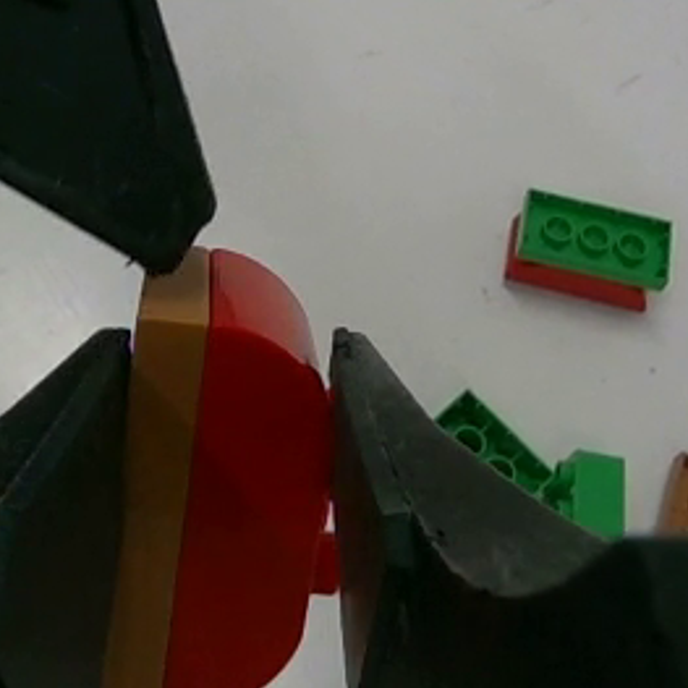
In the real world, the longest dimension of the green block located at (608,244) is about 6 centimetres.
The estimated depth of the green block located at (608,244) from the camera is 44 centimetres.
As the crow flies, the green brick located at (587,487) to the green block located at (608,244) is 11 centimetres.
